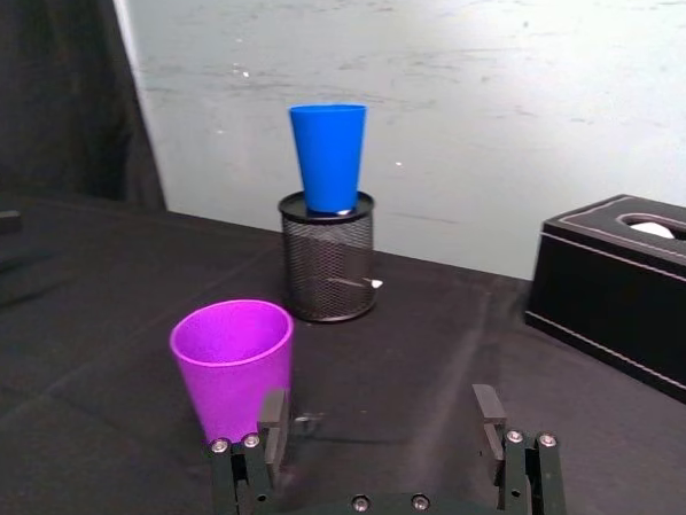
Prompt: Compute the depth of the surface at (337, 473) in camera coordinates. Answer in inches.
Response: Approx. 10.1 in

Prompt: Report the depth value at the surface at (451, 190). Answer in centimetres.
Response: Approx. 74.4 cm

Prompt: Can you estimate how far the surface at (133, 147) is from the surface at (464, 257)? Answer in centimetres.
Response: Approx. 76.3 cm

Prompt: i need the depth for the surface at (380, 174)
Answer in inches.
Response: Approx. 31.5 in

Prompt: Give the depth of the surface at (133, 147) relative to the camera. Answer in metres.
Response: Approx. 1.017 m

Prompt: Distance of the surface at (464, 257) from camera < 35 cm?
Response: No

